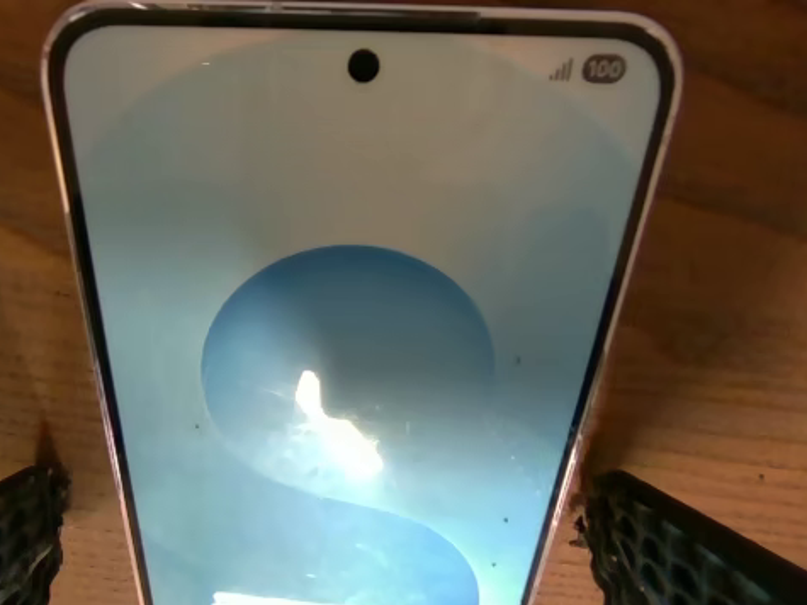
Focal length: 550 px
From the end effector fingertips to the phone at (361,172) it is 2.3in.
